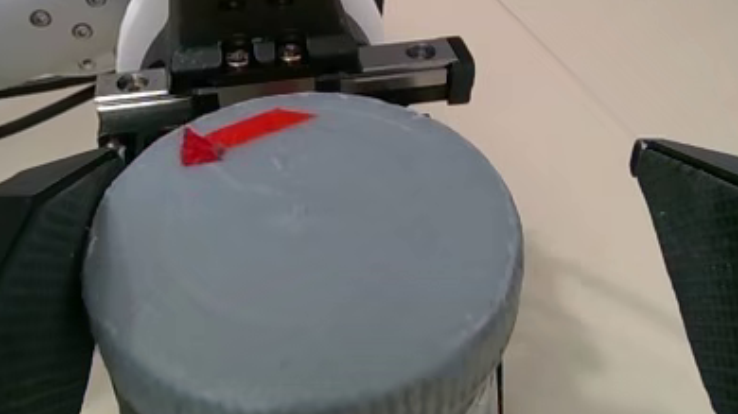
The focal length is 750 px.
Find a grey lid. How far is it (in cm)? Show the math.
Position in the image: (303, 295)
Endpoints: (84, 278), (519, 278)
Size in the image = 519 − 84 = 435 px
True size ≈ 4.5 cm
Distance from the camera = focal length × true size / size in the image = 750 × 4.5 / 435 = 7.8 cm
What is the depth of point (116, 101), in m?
0.139
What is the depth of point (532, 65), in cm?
48.5
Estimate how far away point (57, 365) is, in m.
0.075
